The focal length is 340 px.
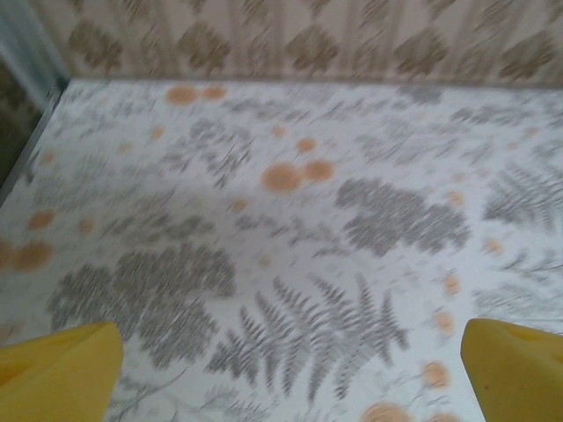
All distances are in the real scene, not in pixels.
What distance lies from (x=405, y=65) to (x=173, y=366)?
447 millimetres

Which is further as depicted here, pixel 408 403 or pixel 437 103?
pixel 437 103

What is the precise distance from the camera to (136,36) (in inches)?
16.99

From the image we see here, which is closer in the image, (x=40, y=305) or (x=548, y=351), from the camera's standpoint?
(x=548, y=351)

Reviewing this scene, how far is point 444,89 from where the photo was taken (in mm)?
442

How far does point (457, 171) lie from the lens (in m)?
0.37

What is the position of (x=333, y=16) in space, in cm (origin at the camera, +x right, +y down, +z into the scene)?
(5.9, -23.4, 40.8)

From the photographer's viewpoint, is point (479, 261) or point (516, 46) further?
point (516, 46)

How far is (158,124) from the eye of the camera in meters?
0.40

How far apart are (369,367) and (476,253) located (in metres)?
0.15

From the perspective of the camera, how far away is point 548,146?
0.39 m

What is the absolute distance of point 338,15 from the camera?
40.7 cm

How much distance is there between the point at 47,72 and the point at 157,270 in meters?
0.34

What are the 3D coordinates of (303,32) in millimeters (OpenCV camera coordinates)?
(23, -223, 425)

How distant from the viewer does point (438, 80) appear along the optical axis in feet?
1.56

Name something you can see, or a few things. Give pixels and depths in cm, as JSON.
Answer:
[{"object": "floral table cover", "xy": [291, 202], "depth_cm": 34.2}]

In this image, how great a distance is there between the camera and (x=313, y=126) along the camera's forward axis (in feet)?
1.32

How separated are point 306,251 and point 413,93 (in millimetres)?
267
